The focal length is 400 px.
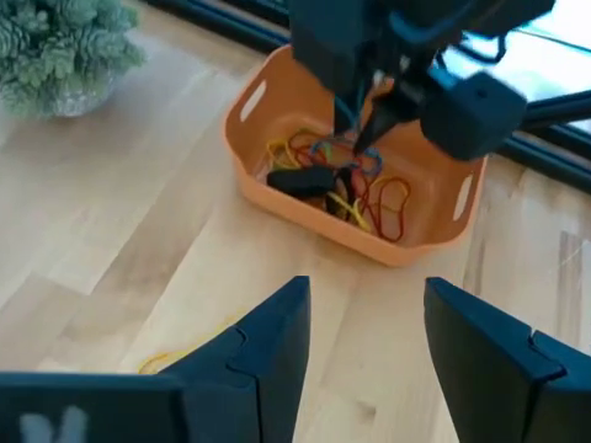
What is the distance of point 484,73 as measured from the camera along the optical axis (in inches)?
9.89

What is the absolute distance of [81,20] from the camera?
292mm

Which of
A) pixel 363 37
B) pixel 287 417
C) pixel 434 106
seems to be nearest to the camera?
pixel 287 417

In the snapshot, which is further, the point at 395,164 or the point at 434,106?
the point at 395,164

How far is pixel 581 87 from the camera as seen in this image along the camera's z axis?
1.679ft

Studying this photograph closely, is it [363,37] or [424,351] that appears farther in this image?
[424,351]

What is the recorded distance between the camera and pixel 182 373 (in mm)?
58

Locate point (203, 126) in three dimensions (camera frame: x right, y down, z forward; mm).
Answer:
(-89, -93, 396)

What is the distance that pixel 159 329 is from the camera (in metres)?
0.304

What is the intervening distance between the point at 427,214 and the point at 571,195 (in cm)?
18.9

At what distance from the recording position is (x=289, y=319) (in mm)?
78

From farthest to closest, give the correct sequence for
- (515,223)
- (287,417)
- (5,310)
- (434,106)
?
1. (515,223)
2. (5,310)
3. (434,106)
4. (287,417)

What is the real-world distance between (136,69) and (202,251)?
0.215m

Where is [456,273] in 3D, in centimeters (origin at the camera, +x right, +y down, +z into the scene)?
(14.9, 4.8, 36.0)

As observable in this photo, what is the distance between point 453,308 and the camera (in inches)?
3.26

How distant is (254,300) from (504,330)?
26.6cm

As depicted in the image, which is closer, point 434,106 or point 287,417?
point 287,417

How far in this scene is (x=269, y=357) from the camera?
64mm

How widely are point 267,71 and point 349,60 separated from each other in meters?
0.160

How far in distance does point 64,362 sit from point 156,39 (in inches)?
13.11

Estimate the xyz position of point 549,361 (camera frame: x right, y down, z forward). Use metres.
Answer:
(0.040, 0.022, 0.059)

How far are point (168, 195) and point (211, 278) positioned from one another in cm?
8.7

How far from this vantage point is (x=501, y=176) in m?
0.422
